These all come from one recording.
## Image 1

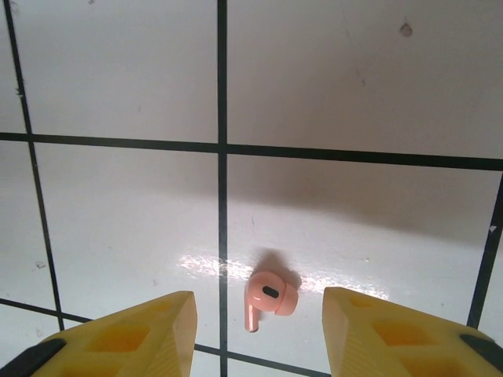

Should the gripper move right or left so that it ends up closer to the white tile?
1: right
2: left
2

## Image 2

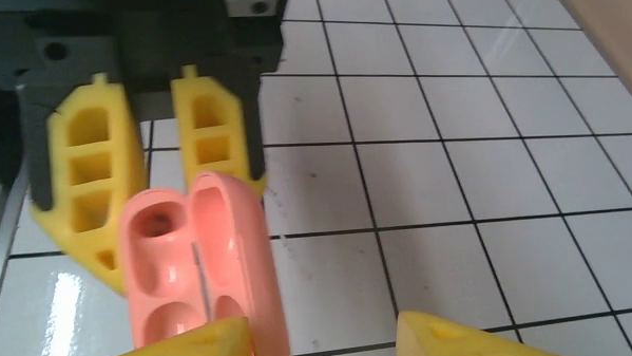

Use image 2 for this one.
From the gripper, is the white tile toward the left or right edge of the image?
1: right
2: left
1

